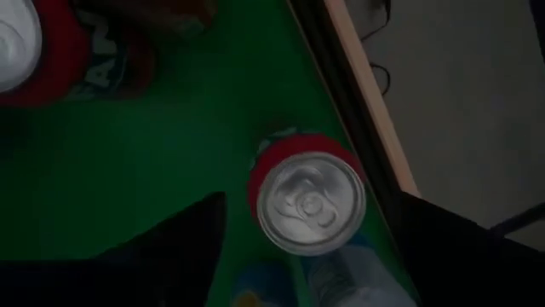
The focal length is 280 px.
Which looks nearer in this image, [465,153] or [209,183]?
[209,183]

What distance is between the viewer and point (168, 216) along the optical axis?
269 mm

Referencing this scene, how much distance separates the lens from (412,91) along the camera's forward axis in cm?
115.5

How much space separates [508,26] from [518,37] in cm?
6.8

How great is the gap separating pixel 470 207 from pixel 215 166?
56.62 inches

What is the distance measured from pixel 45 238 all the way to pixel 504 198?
166.5cm

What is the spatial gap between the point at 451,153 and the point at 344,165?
51.96 inches

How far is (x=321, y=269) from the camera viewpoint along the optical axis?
22.5 cm

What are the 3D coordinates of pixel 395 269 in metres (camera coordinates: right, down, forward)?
(0.133, 0.126, 0.302)

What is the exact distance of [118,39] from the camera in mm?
167

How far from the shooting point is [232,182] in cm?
26.6

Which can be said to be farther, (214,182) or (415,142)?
(415,142)

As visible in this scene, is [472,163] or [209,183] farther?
[472,163]

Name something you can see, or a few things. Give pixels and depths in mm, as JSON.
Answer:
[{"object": "lone red can", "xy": [311, 203], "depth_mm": 140}]

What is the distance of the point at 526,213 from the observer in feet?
4.233

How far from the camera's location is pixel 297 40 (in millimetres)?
242

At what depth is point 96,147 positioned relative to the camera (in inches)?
9.81

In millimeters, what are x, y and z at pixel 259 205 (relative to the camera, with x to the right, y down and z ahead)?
(-8, 25, 139)
